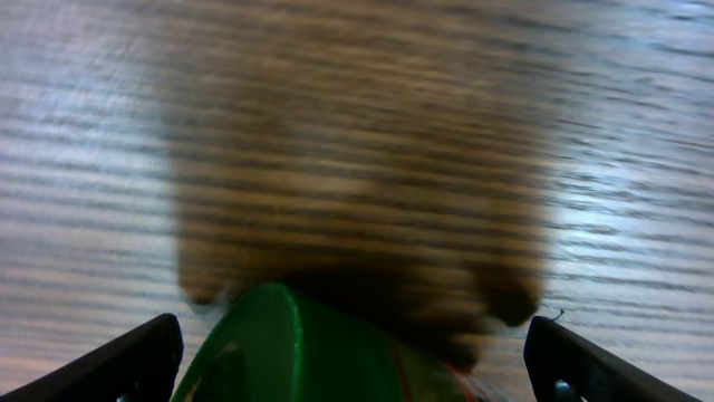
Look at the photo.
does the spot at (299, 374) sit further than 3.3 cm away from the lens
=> Yes.
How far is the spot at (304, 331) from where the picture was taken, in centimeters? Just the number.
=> 7.2
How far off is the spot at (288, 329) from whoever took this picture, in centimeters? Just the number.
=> 7.3
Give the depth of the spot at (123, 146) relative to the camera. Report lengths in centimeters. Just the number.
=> 6.5
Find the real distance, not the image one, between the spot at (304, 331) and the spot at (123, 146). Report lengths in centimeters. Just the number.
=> 4.8
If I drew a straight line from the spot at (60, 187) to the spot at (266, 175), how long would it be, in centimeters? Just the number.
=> 4.3
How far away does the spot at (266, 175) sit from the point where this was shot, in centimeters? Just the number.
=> 6.8
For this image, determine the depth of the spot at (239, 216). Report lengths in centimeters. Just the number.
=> 7.5
